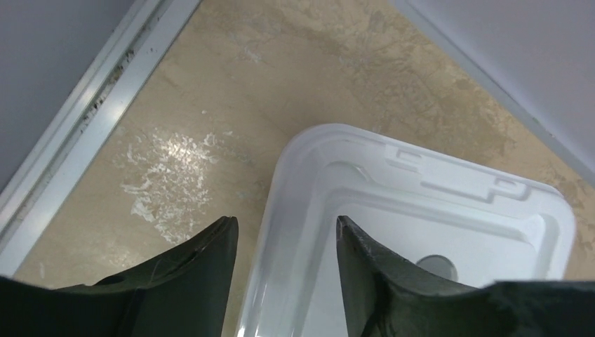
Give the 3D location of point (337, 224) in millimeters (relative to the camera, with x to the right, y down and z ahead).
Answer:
(19, 28, 161)

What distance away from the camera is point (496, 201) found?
191 millimetres

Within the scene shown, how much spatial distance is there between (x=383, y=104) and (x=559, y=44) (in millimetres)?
167

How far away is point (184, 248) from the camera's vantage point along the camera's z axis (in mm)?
100

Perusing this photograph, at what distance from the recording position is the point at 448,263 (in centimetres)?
18.5

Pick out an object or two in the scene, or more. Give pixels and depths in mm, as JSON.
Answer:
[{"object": "tub lid", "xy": [422, 189], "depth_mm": 178}]

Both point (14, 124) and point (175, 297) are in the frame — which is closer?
point (175, 297)

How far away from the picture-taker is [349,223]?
0.13 meters

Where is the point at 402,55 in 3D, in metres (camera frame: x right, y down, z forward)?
(0.110, -0.128, 0.330)

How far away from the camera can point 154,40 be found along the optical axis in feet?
0.94

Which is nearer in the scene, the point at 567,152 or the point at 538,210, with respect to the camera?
the point at 538,210

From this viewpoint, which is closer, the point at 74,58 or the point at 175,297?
the point at 175,297

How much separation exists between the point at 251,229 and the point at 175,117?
0.13m

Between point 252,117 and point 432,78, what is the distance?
20.9cm

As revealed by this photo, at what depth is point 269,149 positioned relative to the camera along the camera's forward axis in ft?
1.01

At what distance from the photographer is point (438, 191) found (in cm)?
18.1

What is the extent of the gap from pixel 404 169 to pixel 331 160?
0.04m

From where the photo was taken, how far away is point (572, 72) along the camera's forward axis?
0.986 feet
